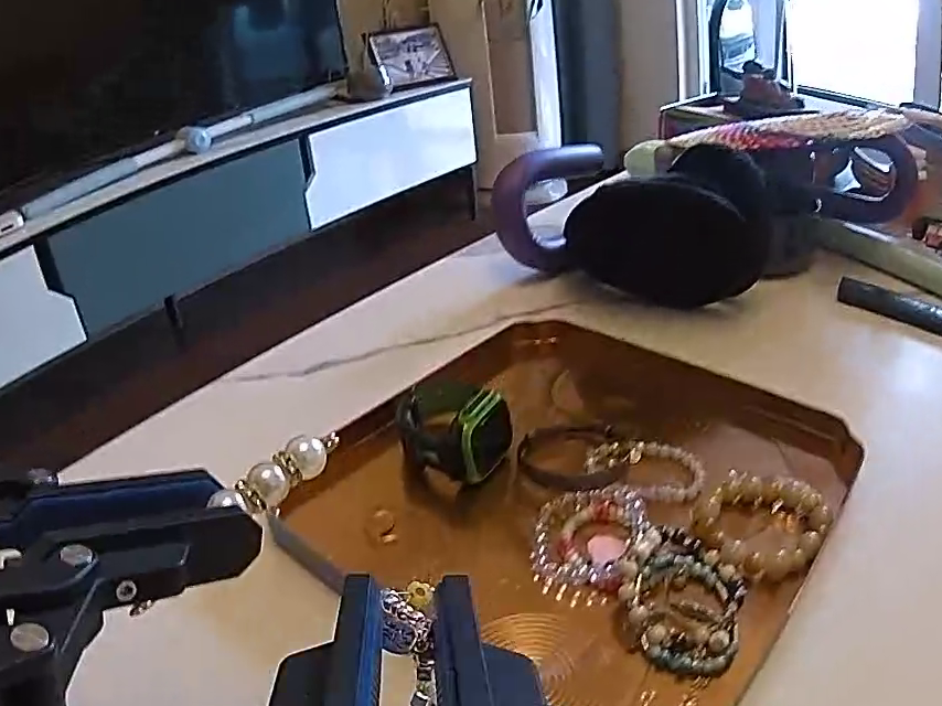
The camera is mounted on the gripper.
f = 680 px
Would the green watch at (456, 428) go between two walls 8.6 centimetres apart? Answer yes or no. yes
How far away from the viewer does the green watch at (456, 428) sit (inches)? 13.4 inches
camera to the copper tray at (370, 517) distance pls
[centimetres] 34.8 centimetres
